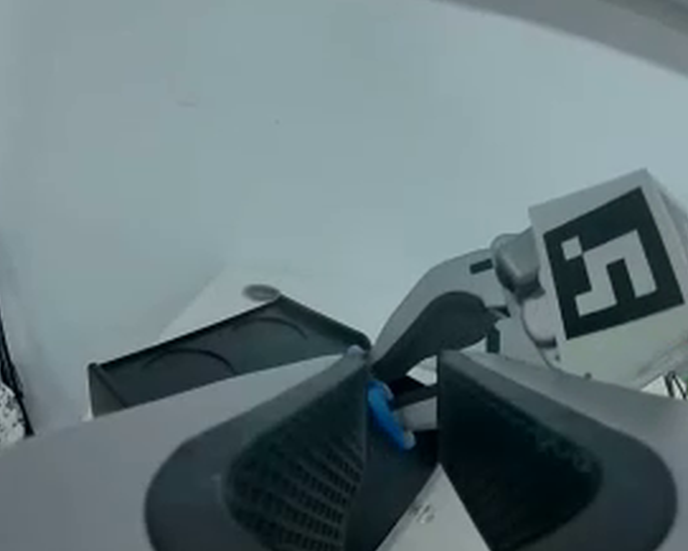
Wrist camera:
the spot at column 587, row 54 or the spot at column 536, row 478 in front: The spot at column 536, row 478
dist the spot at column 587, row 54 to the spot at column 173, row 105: 81 centimeters
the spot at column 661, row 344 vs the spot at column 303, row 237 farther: The spot at column 303, row 237
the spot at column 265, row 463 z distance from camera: 8 centimeters
